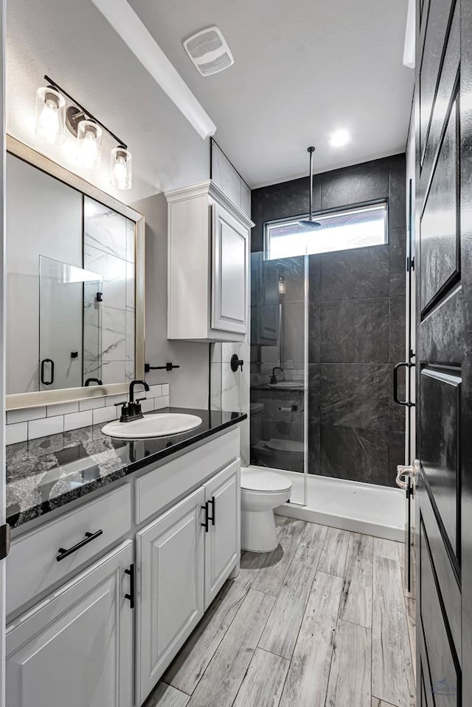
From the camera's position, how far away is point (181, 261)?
203 centimetres

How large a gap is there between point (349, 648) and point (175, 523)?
3.13 ft

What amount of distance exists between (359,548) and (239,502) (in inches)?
37.0

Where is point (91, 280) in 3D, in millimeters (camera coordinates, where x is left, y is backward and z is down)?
(651, -1526, -326)

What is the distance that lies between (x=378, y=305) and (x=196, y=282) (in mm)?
1762

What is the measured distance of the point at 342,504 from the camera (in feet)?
8.91

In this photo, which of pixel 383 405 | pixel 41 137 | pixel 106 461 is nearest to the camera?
pixel 106 461

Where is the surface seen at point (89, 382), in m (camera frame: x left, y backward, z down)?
(0.65, -1.51, 0.13)

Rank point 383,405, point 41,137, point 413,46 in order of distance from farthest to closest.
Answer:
point 383,405, point 413,46, point 41,137

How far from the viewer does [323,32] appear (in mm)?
1800

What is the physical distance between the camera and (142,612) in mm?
1091

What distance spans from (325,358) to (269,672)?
2.29 m

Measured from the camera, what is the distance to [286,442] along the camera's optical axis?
9.60 feet

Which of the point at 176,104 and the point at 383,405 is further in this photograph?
the point at 383,405

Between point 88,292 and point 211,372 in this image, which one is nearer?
point 88,292

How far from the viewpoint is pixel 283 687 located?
127 centimetres

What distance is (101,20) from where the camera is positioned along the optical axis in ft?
5.20

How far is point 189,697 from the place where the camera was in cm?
123

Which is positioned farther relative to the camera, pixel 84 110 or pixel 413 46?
pixel 413 46

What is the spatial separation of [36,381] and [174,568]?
867 millimetres

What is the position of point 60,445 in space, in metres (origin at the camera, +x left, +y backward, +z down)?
(0.63, -1.21, 0.33)

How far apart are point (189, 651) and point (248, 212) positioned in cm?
334

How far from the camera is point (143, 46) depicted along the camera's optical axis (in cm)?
180
